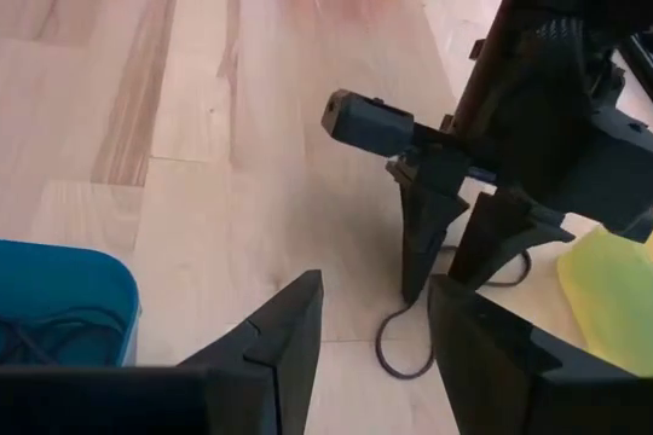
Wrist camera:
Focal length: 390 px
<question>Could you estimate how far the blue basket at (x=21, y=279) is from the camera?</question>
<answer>5.6 inches.</answer>
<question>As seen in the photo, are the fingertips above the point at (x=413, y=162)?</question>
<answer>No.</answer>
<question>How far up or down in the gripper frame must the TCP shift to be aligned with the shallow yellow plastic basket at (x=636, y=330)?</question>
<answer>Down 3.3 inches.</answer>
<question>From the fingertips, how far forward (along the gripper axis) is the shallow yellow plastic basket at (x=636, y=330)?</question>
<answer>3.7 inches.</answer>
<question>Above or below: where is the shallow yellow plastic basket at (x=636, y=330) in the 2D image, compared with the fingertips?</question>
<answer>Below.</answer>
